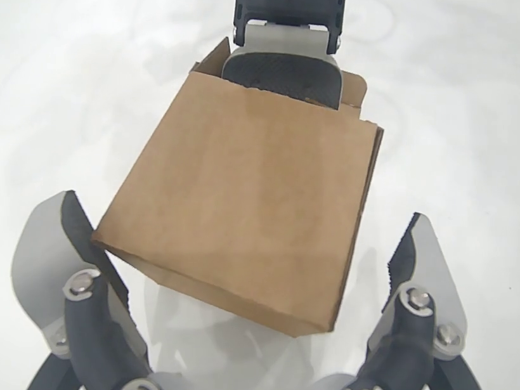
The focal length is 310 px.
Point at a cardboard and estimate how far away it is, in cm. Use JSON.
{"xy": [238, 206], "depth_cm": 9.7}
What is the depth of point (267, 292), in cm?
8.9
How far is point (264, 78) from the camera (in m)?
0.146
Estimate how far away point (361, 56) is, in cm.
24.7
